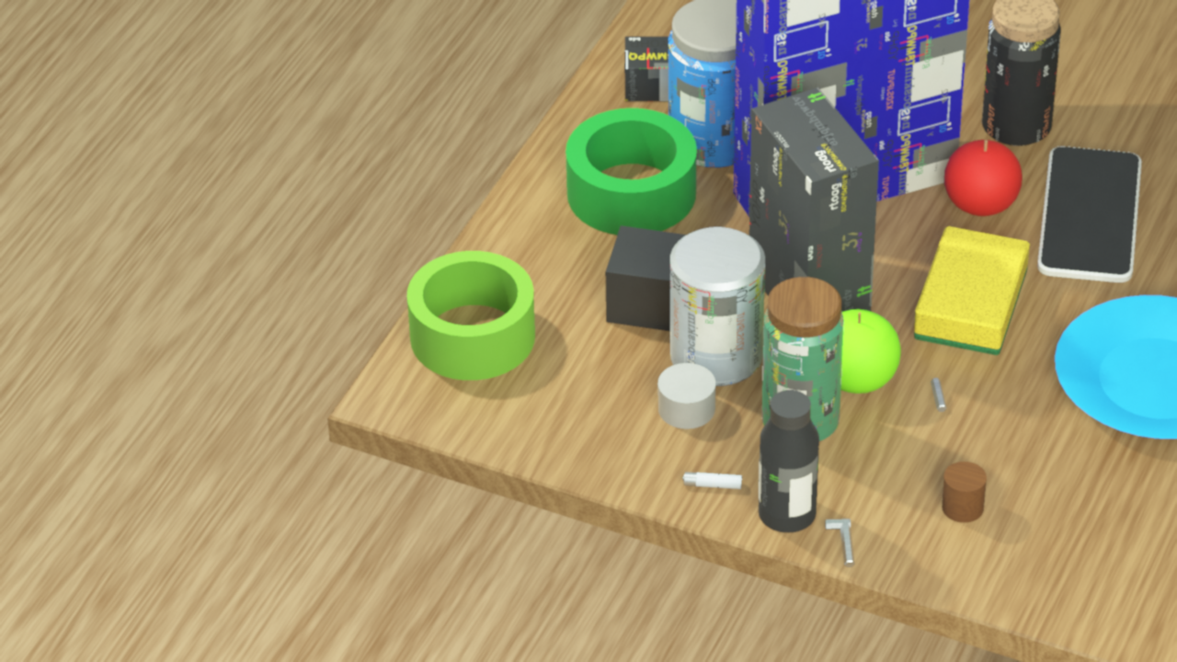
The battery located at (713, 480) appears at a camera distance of 2.75 metres.
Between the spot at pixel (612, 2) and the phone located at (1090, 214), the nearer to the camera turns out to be the phone located at (1090, 214).
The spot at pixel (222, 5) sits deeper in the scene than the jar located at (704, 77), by 1.55 metres.
